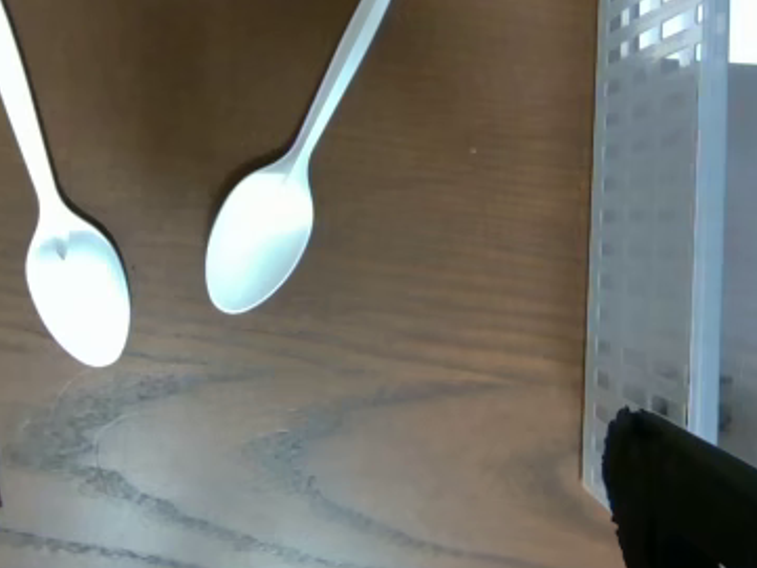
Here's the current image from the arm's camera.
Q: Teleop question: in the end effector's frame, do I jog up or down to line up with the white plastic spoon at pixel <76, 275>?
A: down
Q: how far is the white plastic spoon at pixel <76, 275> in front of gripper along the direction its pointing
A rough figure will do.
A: 6 inches
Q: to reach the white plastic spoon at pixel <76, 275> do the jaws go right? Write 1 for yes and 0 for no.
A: 0
